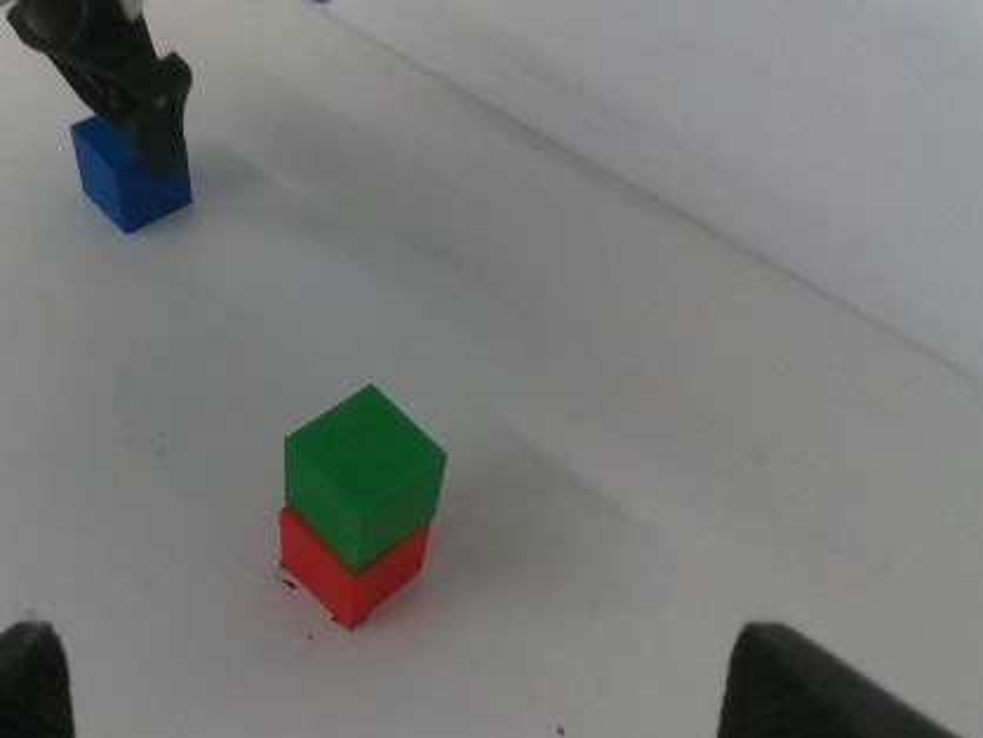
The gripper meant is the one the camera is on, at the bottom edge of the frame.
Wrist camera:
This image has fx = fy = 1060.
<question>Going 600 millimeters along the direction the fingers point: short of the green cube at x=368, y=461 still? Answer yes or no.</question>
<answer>No</answer>
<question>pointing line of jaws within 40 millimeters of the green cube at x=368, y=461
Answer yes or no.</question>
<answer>No</answer>
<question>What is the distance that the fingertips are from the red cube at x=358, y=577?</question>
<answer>357 millimeters</answer>
